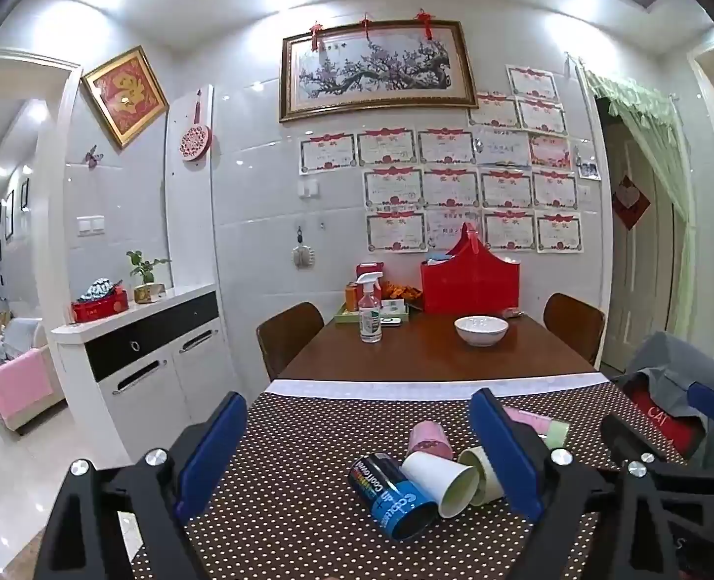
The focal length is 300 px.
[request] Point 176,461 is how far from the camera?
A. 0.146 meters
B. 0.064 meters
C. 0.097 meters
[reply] B. 0.064 meters
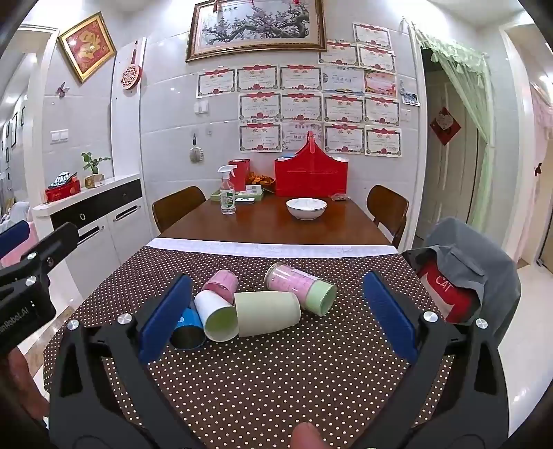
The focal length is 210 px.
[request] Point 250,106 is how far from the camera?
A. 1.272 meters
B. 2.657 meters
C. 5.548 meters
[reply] A. 1.272 meters
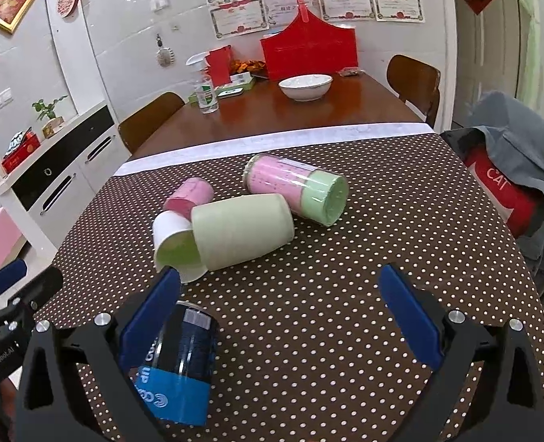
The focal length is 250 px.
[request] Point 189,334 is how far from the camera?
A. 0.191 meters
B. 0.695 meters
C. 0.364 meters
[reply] A. 0.191 meters
